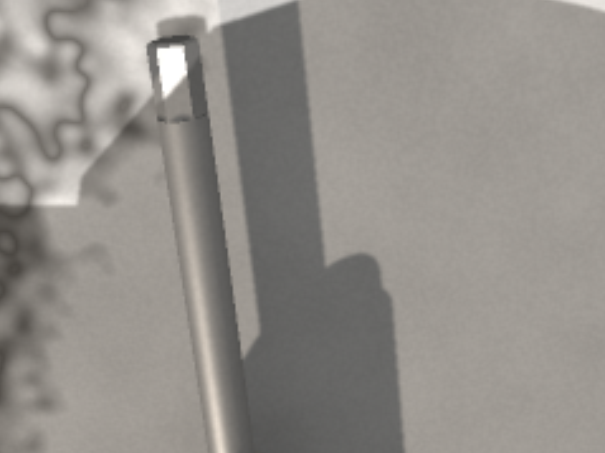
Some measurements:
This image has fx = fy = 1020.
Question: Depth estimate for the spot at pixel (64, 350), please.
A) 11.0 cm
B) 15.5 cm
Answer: B)

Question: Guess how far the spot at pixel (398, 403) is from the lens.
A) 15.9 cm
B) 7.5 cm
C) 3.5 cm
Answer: A)

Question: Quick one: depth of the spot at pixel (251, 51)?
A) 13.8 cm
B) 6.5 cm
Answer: A)

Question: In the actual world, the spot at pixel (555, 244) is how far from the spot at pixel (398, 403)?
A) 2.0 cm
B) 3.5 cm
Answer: B)

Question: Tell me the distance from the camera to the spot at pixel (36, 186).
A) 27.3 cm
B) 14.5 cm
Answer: B)

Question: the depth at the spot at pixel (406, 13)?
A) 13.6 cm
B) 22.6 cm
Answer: A)

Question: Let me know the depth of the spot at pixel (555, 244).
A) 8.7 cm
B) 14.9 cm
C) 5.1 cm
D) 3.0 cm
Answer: B)

